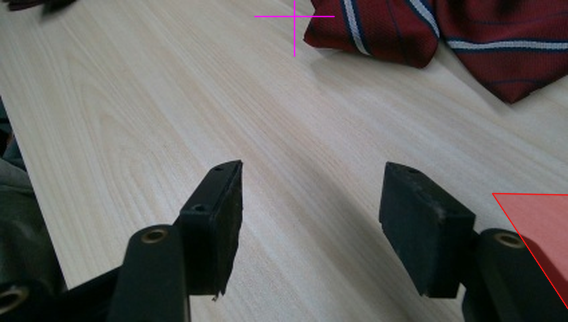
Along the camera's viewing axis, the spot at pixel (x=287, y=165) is 15.6cm out.
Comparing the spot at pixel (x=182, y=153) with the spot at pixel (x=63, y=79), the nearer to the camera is the spot at pixel (x=182, y=153).
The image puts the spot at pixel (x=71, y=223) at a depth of 18.4cm.
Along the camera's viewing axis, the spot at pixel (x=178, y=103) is 19.1cm out.
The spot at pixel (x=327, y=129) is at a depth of 15.6cm.
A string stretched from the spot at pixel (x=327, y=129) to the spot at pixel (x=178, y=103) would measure 10.1cm.
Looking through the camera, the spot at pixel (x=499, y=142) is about 13.1cm away.
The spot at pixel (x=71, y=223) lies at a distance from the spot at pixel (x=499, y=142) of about 24.3cm.
